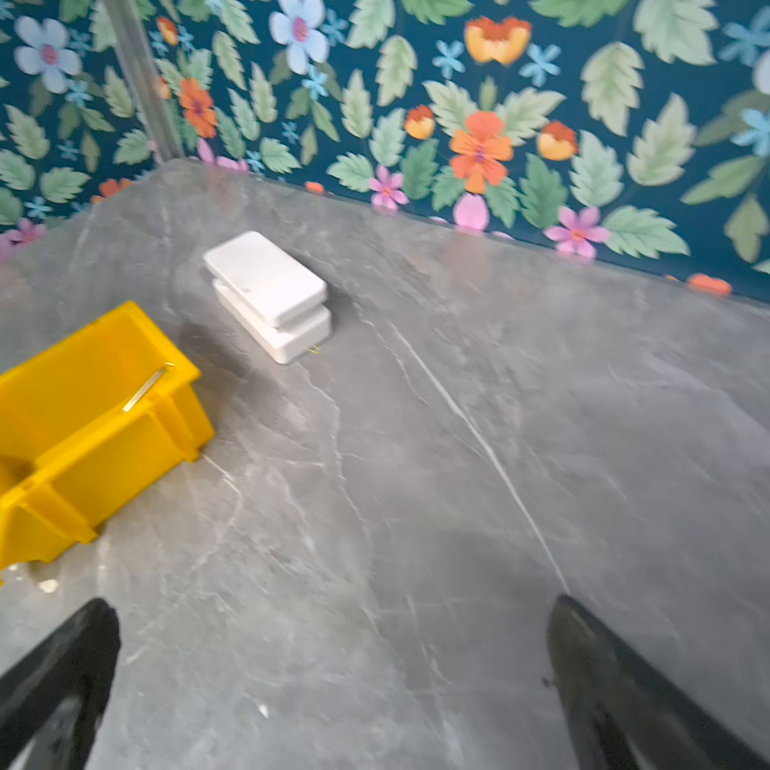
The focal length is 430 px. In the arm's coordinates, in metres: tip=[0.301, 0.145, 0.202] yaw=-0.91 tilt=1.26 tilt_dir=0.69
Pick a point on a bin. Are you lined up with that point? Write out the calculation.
Bin: at (31, 490)
Going straight down, the gripper lands at: (365, 747)
Gap right in the picture: about -0.194 m
Gap up in the picture: about 0.113 m
Picture right, in the arm's axes = (cos(yaw), sin(yaw)) = (cos(-0.91), sin(-0.91)) = (0.614, -0.790)
Picture up, in the arm's axes = (-sin(yaw), cos(yaw)) = (0.790, 0.614)
Move = gap right * picture right + gap up * picture up = -0.194 * (0.614, -0.790) + 0.113 * (0.790, 0.614) = (-0.030, 0.223) m
New position = tip + move = (0.301, 0.145) + (-0.030, 0.223) = (0.271, 0.368) m
Distance to move = sqrt((-0.030)^2 + 0.223^2) = 0.225 m
Lined up (within 0.02 m)? 0.225 >= 0.02, so no
